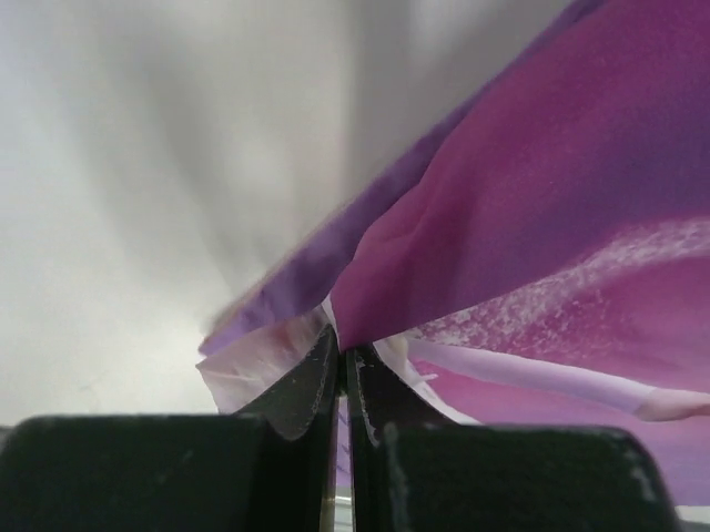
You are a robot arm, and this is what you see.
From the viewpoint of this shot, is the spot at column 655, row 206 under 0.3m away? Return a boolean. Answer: true
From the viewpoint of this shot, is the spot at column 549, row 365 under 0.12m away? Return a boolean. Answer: false
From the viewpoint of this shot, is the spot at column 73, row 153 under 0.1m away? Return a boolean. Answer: false
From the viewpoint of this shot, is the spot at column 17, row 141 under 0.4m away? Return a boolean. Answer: true
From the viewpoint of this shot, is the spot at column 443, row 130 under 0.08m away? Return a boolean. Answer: false
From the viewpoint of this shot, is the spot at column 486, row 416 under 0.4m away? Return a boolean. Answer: true
